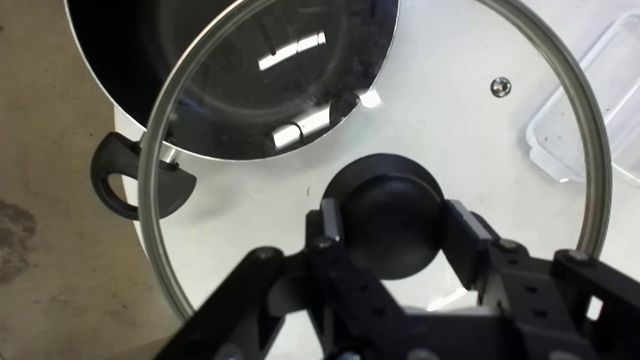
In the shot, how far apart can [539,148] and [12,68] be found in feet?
4.43

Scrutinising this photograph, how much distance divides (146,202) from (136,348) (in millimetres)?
1398

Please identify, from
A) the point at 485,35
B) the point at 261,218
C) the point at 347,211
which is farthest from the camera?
the point at 261,218

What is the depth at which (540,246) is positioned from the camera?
43.2 cm

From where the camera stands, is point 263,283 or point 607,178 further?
point 607,178

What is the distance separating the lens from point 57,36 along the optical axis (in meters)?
1.07

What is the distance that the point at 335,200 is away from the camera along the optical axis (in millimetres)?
161

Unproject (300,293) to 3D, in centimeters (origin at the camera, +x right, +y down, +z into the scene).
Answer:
(-0.6, 3.5, 11.7)

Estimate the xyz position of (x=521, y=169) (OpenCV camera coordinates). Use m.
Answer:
(0.220, -0.012, 0.412)

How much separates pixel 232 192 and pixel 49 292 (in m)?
1.23

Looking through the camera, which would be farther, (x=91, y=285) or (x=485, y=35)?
(x=91, y=285)

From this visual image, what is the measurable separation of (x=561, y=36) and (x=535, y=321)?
0.40 meters

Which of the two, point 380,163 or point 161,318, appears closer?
point 380,163

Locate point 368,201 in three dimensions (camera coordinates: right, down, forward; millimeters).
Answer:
(20, 9, 155)

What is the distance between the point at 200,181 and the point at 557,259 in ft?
1.23

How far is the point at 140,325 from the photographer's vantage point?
1.31 metres

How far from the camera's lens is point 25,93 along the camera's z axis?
1112 millimetres

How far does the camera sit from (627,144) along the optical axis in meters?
0.40

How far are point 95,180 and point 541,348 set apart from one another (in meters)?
0.33

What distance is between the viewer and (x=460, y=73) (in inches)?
15.34

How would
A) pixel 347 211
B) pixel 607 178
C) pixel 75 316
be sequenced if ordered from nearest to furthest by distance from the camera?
pixel 347 211 < pixel 607 178 < pixel 75 316

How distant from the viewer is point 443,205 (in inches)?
6.52

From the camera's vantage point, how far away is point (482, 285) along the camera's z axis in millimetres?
130
